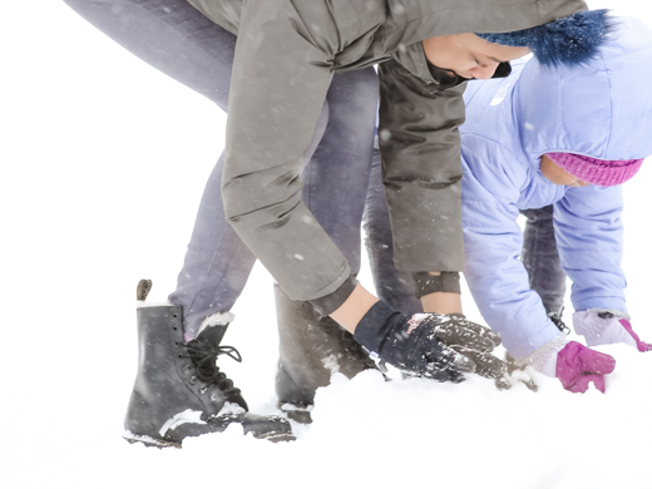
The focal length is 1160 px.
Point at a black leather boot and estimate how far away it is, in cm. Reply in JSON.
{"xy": [187, 385], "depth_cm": 160.1}
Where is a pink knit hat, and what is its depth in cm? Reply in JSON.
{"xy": [596, 168], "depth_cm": 177.0}
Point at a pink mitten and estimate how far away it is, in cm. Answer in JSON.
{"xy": [607, 329], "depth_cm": 189.1}
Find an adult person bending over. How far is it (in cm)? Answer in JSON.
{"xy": [292, 55], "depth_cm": 136.5}
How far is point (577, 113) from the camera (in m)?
1.724
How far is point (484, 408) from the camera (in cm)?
145.4
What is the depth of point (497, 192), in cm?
182.1
